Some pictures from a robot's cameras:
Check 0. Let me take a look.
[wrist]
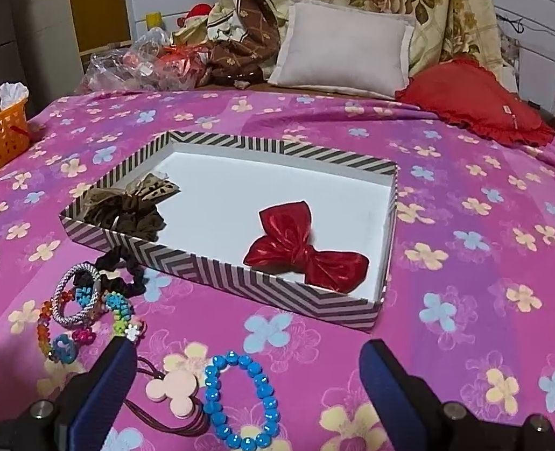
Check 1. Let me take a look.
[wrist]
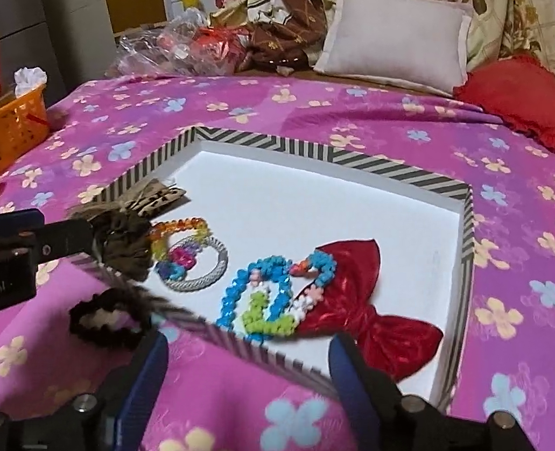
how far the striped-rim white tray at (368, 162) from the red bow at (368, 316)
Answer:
17 centimetres
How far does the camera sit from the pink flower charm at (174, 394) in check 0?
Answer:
19 centimetres
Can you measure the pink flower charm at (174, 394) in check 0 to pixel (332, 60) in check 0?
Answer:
92 centimetres
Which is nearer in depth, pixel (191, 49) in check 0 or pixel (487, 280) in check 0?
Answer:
pixel (487, 280) in check 0
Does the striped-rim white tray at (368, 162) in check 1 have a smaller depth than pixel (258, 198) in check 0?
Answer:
yep
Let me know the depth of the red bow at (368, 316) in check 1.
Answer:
19 centimetres
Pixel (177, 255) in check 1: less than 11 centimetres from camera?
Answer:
nope
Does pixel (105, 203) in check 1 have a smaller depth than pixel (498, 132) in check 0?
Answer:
yep
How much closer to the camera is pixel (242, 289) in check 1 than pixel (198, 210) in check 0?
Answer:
12 centimetres
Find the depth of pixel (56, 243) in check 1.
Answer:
13 centimetres
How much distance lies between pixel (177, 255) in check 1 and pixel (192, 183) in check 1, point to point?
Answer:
12 centimetres
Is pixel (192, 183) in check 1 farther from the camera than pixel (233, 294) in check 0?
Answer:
yep
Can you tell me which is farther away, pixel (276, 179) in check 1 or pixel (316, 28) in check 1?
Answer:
pixel (316, 28) in check 1
